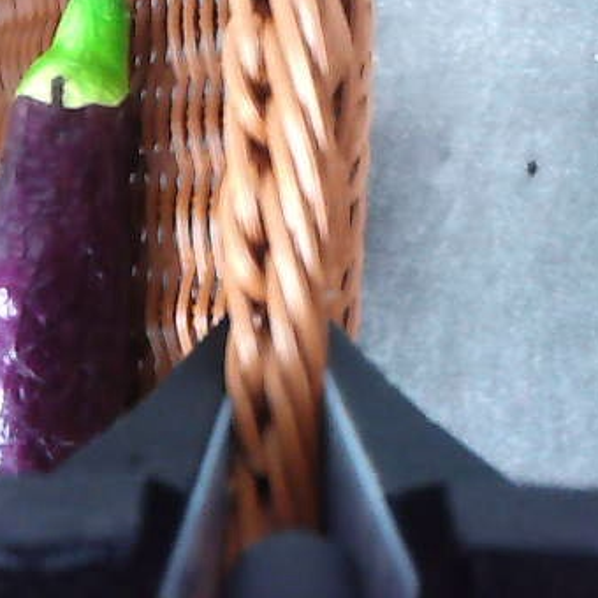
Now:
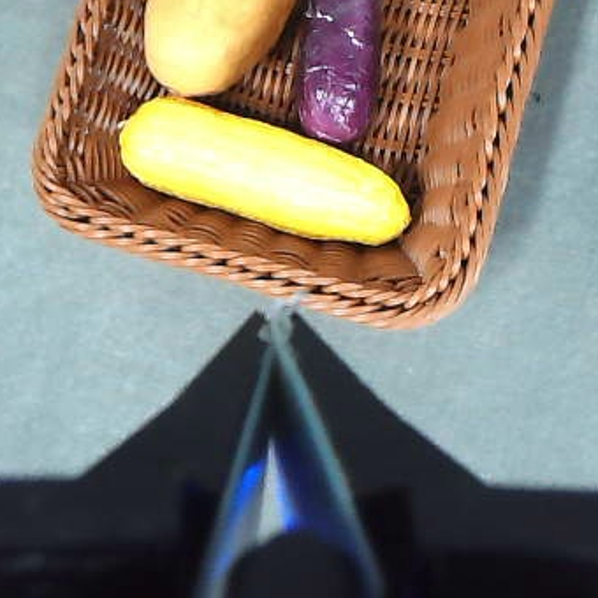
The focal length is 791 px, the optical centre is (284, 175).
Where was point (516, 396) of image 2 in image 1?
out of view
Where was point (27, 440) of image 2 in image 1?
out of view
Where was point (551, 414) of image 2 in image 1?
out of view
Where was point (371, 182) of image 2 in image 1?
out of view
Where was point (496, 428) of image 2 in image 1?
out of view
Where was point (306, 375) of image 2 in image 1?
on the gripper
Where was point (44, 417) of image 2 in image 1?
out of view
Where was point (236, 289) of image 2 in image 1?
out of view
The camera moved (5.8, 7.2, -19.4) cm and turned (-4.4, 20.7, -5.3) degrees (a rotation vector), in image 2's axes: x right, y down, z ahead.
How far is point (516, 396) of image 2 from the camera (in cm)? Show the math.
Same point in image 1: out of view, so can't triangulate
Estimated depth ≈ 35.3 cm
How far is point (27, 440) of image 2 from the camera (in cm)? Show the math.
Same point in image 1: out of view, so can't triangulate
Estimated depth ≈ 38.3 cm
